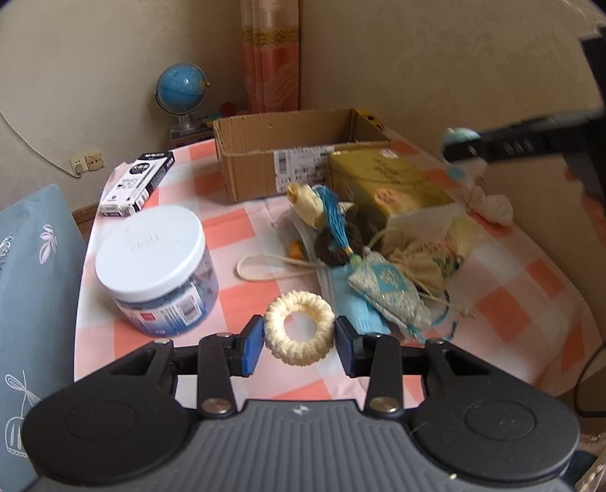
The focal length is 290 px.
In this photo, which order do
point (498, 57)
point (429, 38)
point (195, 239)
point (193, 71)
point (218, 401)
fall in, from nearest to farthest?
point (218, 401) → point (195, 239) → point (498, 57) → point (429, 38) → point (193, 71)

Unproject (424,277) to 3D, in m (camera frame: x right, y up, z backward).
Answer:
(0.109, -0.028, -0.238)

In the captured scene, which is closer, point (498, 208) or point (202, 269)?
point (202, 269)

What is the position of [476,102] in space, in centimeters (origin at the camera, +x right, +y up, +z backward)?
(27.9, 23.3, -35.4)

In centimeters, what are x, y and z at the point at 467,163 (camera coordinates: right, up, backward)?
(12.0, 6.1, -17.6)

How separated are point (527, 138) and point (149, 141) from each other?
137.3 centimetres

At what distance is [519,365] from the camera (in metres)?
0.19

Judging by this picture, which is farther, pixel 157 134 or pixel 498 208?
pixel 157 134

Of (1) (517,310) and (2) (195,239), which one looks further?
(1) (517,310)

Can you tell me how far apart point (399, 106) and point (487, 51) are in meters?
0.25

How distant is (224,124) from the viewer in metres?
0.40

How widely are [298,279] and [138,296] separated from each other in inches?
5.73

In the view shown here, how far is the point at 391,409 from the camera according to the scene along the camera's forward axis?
57mm

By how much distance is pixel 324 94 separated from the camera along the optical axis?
78.0 cm

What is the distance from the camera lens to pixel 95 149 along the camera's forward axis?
100.2 centimetres

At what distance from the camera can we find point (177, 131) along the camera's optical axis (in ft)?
3.36

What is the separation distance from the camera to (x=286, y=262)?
0.931 ft

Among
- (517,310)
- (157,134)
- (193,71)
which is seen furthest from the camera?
(157,134)

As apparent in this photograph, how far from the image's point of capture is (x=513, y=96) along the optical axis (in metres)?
0.29

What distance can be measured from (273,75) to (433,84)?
0.57 meters

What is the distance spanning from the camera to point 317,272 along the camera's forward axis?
0.864 ft

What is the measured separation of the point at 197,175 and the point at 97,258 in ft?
0.83

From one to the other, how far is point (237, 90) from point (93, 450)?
4.529 ft
